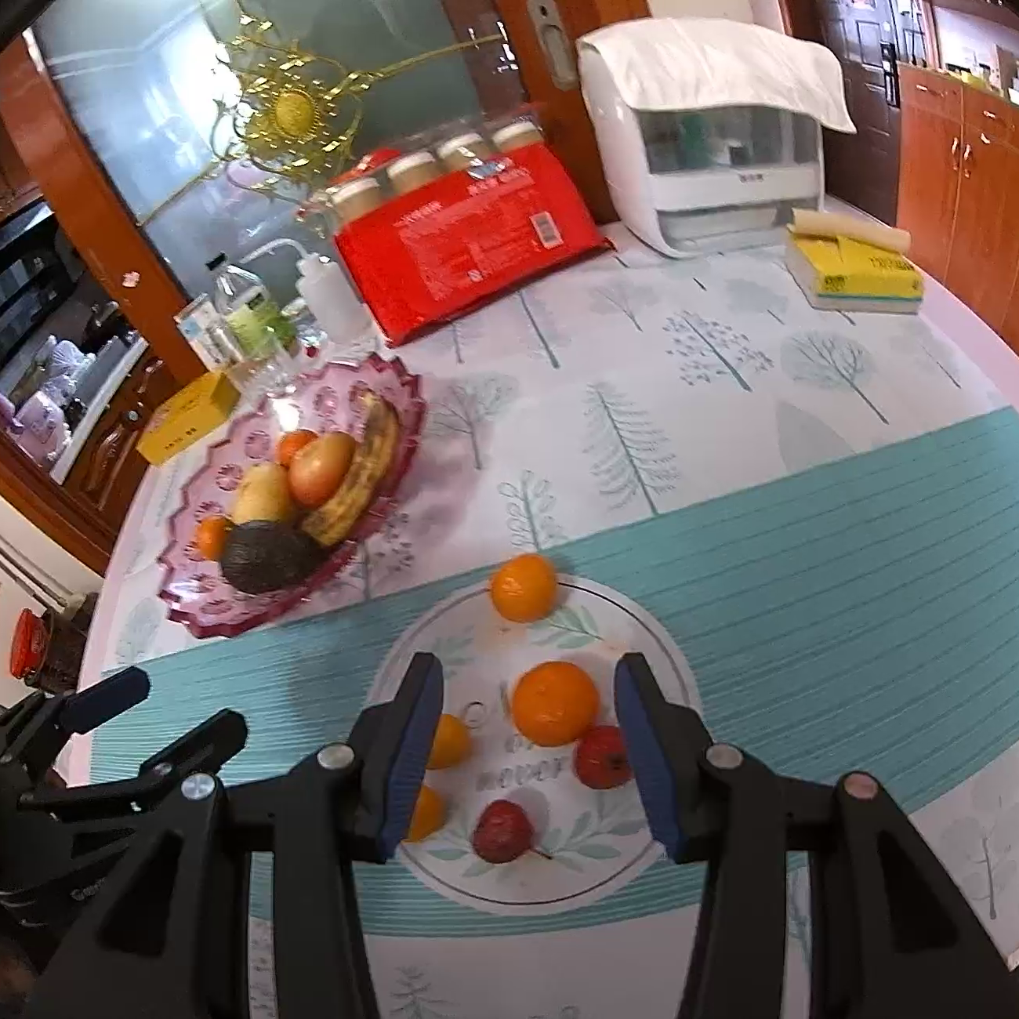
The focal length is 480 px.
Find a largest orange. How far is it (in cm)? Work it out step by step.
Location: (554, 698)
Endpoints: (516, 726), (591, 681)
Apparent size = sqrt((591 - 516)**2 + (726 - 681)**2) = 87 px
Actual size ~ 4.3 cm
Distance = focal length * actual size / apparent size = 480 * 4.3 / 87 = 23.7 cm
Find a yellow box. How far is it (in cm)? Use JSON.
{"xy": [197, 408], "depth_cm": 53.5}
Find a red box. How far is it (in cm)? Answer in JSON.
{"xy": [454, 242], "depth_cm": 44.3}
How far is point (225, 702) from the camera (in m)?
0.31
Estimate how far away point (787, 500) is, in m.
0.28
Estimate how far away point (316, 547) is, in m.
0.33
